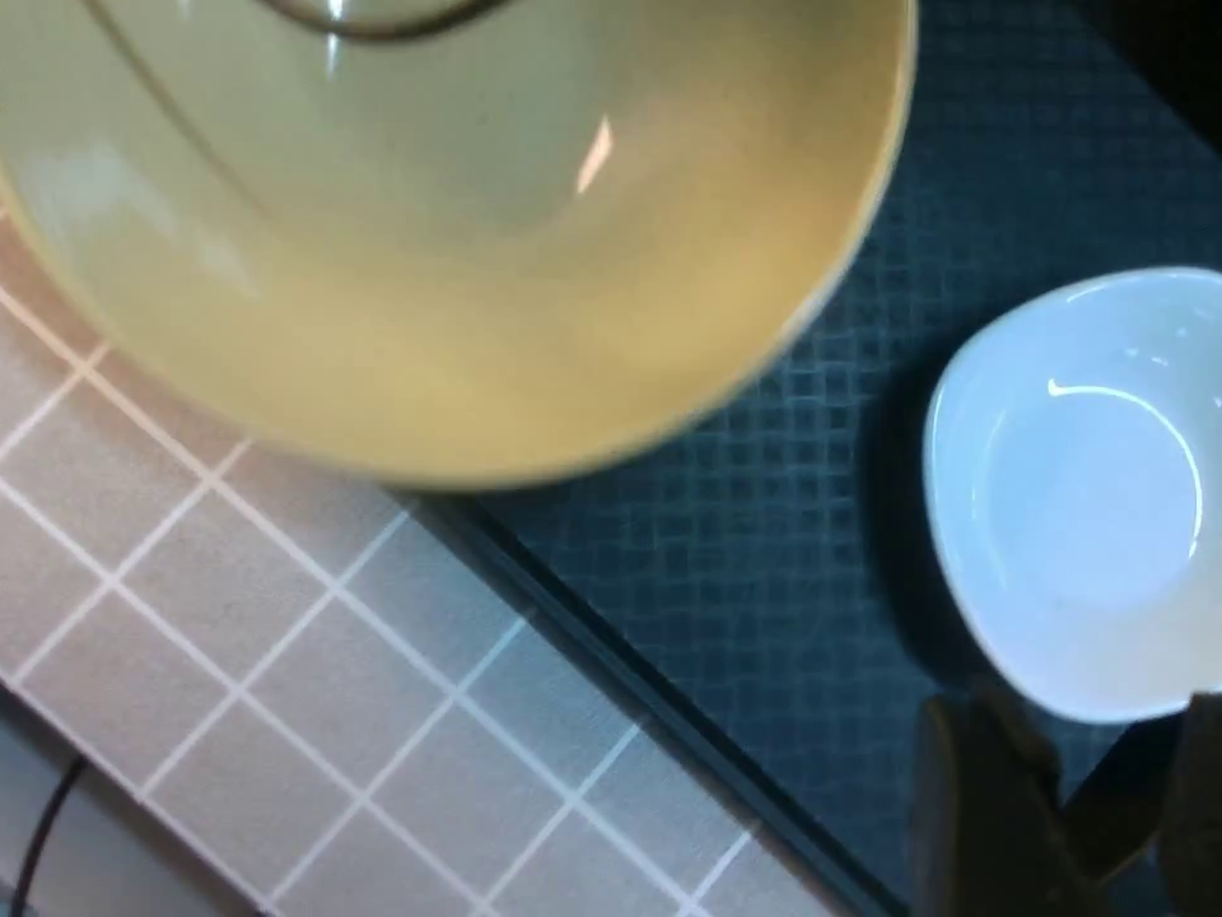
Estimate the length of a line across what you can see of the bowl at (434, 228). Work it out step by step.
Actual size ≈ 19.3 cm
Edges: (27, 244), (858, 244)
Size in the image = 858 - 27 = 831 px
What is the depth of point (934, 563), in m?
0.367
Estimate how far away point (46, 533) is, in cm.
33.6
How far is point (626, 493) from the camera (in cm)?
35.6
